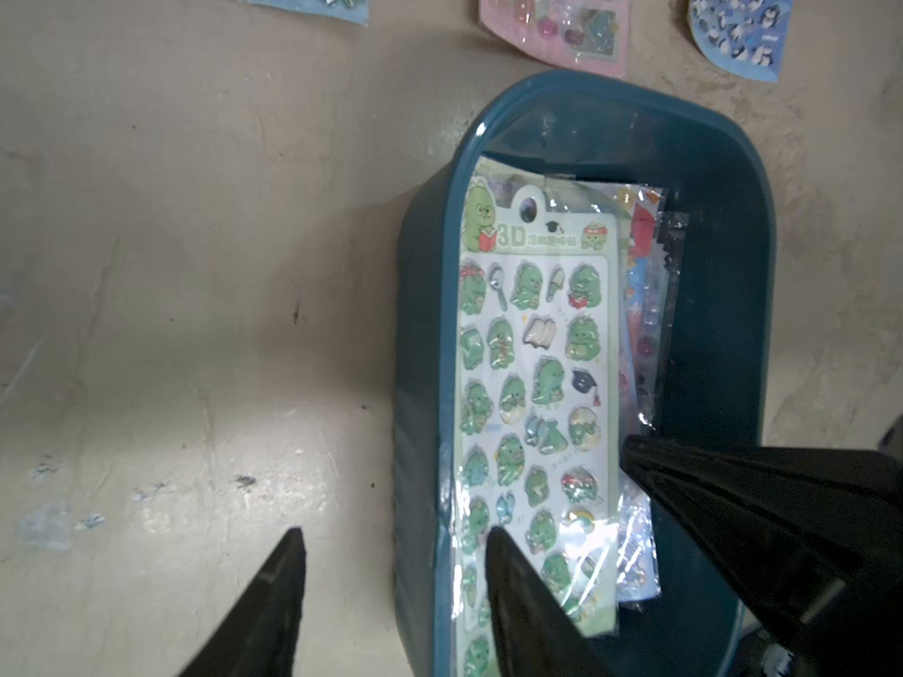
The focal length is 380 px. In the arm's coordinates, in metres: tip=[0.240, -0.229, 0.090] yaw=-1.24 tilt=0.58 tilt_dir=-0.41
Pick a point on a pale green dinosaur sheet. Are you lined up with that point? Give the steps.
Pale green dinosaur sheet: at (530, 381)
Where the gripper would land: (329, 444)
Gap right in the image ≈ 0.085 m
Gap up in the image ≈ 0.024 m
Image right, in the arm's axes = (cos(yaw), sin(yaw)) = (cos(-1.24), sin(-1.24)) = (0.325, -0.946)
Image up, in the arm's axes = (-sin(yaw), cos(yaw)) = (0.946, 0.325)
Move = gap right × image right + gap up × image up = 0.085 × (0.325, -0.946) + 0.024 × (0.946, 0.325) = (0.050, -0.073) m
Target = tip + move = (0.240, -0.229) + (0.050, -0.073) = (0.290, -0.302) m
Length of the move = √(0.050² + (-0.073)²) = 0.088 m
Lined up (within 0.02 m)? 0.088 ≥ 0.02, so no
